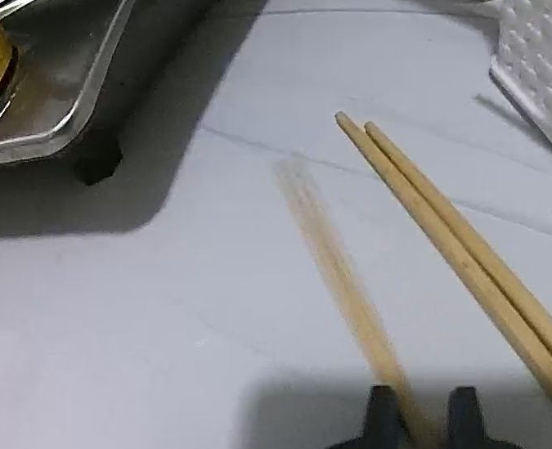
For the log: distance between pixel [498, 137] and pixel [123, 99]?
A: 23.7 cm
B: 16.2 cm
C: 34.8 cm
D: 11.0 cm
B: 16.2 cm
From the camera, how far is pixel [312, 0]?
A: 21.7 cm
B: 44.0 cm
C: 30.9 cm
C: 30.9 cm
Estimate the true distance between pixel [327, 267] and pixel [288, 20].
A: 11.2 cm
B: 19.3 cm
B: 19.3 cm
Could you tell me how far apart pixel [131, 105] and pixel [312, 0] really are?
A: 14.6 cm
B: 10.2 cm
A: 14.6 cm
